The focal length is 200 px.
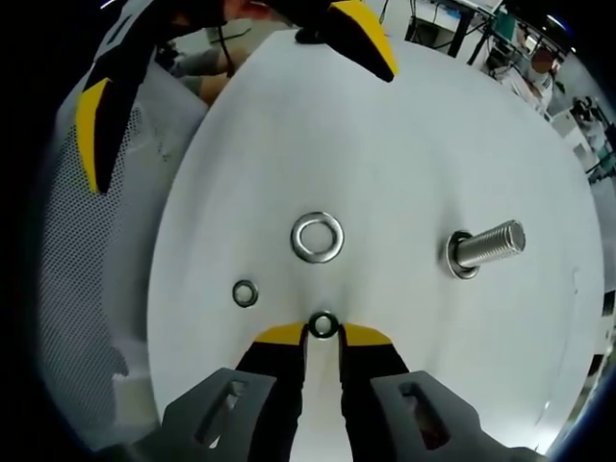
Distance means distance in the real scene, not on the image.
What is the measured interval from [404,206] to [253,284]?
0.121m

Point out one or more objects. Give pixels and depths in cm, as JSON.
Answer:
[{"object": "small silver steel washer", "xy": [323, 324], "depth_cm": 12.1}]

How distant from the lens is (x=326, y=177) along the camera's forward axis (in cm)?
14.8

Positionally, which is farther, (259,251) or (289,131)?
(289,131)

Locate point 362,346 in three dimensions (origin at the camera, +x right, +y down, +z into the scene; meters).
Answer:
(0.021, 0.049, 0.079)

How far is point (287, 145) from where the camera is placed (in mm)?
158

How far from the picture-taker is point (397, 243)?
0.133 meters

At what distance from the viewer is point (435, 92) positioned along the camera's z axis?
181 millimetres

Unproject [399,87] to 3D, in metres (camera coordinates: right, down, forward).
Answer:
(0.101, -0.178, 0.181)

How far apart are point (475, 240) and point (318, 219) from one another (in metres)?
0.106

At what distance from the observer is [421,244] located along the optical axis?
13.2cm

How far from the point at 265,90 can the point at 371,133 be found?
130 mm

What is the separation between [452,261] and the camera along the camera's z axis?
11.6cm

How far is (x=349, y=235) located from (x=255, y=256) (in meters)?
0.066

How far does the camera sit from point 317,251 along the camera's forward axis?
0.134 m

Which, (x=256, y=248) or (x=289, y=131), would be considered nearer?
(x=256, y=248)

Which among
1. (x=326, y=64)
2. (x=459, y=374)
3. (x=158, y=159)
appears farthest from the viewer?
(x=326, y=64)

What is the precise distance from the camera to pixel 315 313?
4.86 inches
